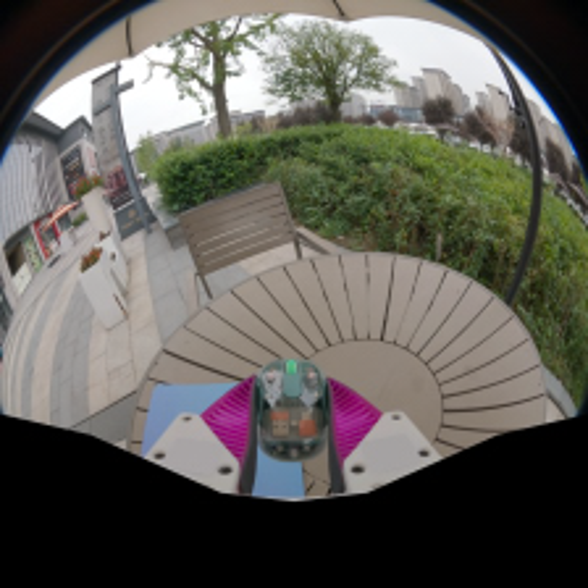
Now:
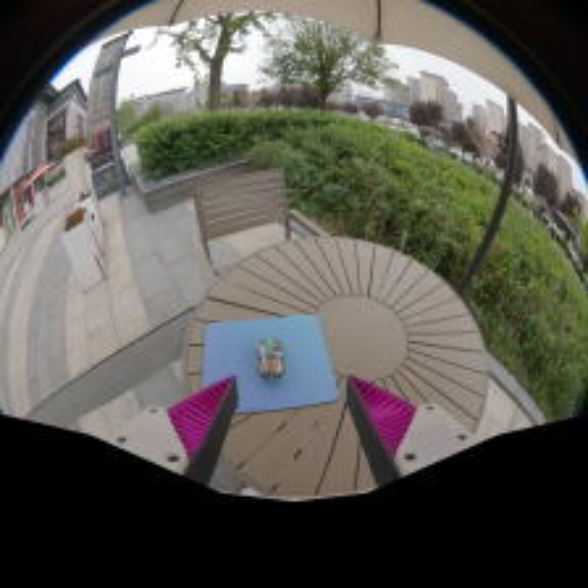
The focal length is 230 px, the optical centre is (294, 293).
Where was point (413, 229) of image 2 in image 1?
[447, 231]
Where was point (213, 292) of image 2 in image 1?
[170, 345]
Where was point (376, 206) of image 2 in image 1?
[403, 211]
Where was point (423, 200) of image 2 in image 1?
[453, 195]
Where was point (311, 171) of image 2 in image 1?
[330, 186]
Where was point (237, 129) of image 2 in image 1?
[250, 154]
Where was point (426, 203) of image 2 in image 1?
[456, 198]
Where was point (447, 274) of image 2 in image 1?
[490, 277]
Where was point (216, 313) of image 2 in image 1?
[169, 373]
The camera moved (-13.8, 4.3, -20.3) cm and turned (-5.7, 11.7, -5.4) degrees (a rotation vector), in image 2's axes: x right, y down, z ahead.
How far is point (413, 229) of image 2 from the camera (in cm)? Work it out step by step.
Same point in image 1: (447, 231)
Lens distortion: too large to triangulate
Estimated depth ≈ 170.5 cm
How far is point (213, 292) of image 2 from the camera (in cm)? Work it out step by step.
Same point in image 1: (170, 345)
Lens distortion: too large to triangulate
Estimated depth ≈ 58.0 cm
